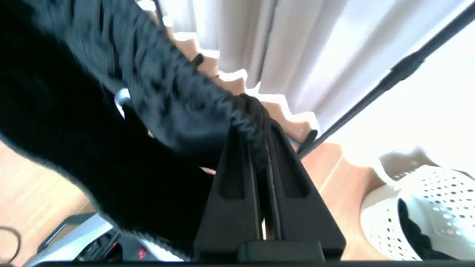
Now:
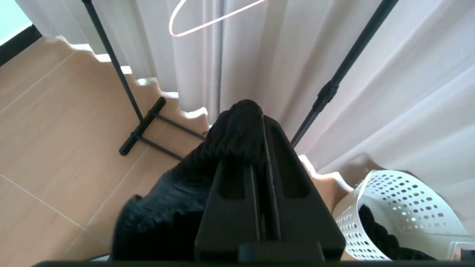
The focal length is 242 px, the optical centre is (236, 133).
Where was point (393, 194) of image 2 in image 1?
[439, 194]
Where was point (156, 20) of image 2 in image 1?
out of view
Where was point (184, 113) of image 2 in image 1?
[221, 74]
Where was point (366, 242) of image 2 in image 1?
[398, 240]
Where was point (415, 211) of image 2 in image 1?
[462, 216]
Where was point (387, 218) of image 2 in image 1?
[424, 217]
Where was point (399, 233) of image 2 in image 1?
[435, 235]
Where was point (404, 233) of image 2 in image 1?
[440, 236]
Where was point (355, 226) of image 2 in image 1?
[389, 220]
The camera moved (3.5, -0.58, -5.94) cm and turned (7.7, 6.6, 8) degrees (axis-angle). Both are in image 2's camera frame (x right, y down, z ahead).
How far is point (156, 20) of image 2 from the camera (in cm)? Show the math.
Match in image 1: out of view, so can't triangulate
Estimated depth ≈ 96.0 cm
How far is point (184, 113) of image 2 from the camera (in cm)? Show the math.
Match in image 1: (221, 74)
Lens distortion: small
With the camera's turn undone = (221, 74) rotated by (-7.7, -6.6, -8) degrees = (188, 111)
Parallax in x = 188 - 184 = 4 px, too small to triangulate
Estimated depth ≈ 143.3 cm
